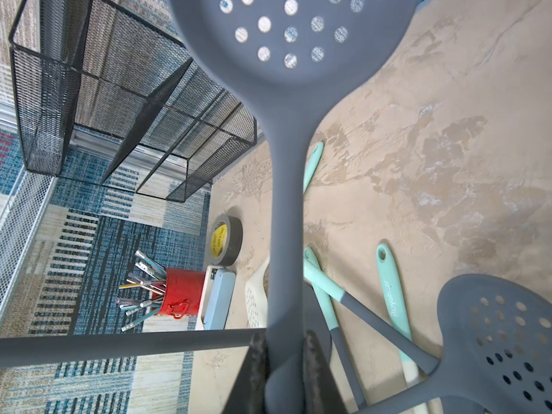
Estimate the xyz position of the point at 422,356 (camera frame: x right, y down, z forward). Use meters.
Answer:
(0.134, 0.127, 0.232)

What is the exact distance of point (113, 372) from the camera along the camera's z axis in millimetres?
587

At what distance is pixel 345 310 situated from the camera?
32.1 cm

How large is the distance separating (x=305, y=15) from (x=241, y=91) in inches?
1.49

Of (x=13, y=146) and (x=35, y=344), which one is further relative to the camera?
(x=13, y=146)

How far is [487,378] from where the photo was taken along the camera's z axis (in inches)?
7.45

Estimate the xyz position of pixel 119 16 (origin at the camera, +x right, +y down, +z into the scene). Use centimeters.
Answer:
(-23.4, -26.8, 39.1)

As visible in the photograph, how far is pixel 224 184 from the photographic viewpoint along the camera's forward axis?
0.70 meters

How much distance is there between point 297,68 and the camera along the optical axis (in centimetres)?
10.2

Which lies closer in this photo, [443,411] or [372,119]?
[443,411]

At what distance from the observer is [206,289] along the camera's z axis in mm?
552

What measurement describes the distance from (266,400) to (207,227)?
70.3 cm

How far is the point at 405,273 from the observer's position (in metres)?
0.27

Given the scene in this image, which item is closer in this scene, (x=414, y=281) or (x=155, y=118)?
(x=414, y=281)

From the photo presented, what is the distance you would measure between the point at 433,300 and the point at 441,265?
0.03 m

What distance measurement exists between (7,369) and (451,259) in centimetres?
74.2

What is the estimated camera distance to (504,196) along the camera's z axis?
0.724ft

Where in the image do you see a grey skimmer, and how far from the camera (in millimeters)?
(290,175), 92 millimeters
